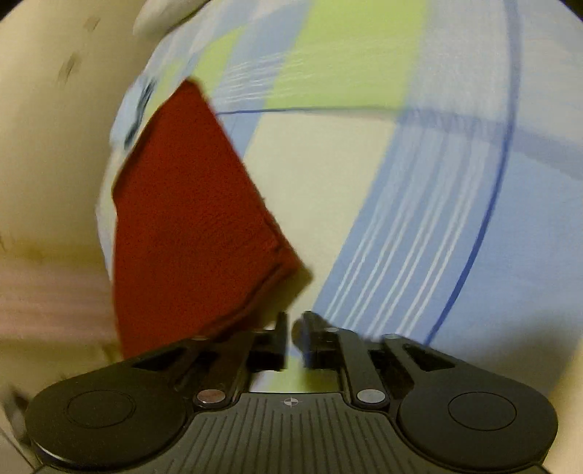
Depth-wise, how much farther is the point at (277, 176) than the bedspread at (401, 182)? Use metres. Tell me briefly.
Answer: Something like 0.071 m.
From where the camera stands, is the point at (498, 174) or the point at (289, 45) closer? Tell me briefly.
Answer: The point at (498, 174) is in front.
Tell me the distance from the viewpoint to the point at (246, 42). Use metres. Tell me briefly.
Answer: Somewhere near 0.310 m.
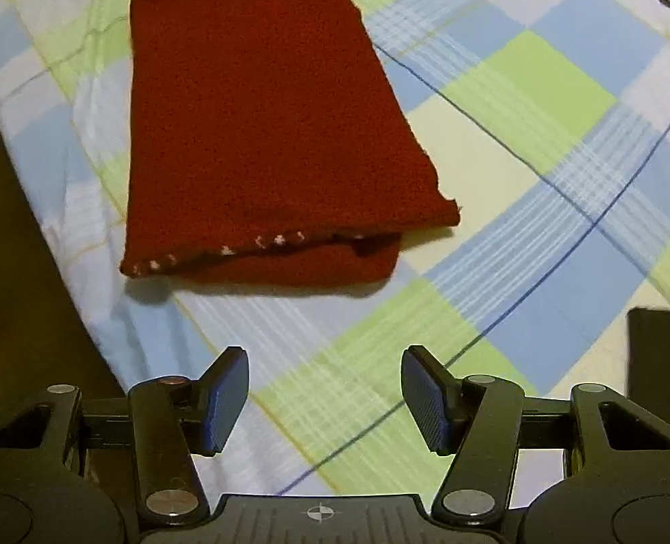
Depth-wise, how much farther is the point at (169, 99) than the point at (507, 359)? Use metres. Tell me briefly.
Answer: Something like 0.063 m.
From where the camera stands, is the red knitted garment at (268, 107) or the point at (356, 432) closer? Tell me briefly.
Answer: The point at (356, 432) is in front.
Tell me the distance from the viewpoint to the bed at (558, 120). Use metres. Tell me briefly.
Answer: Somewhere near 0.505 m.
